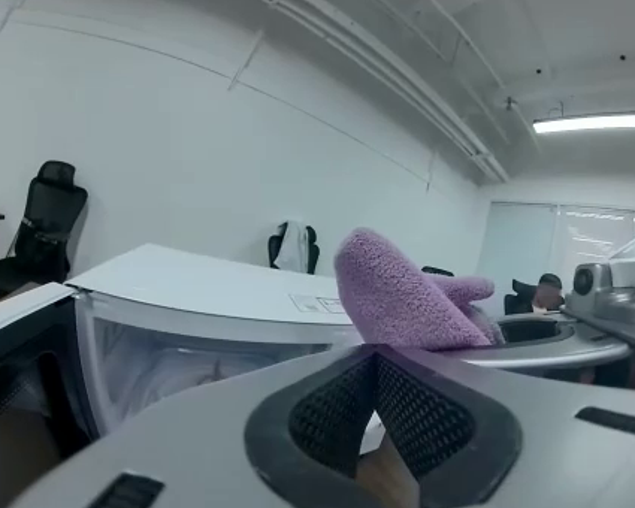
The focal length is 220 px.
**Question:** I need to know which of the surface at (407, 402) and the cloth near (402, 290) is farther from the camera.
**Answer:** the cloth near (402, 290)

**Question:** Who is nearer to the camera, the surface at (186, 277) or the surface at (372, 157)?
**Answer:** the surface at (186, 277)

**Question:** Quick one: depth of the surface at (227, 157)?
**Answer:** 1.73 m

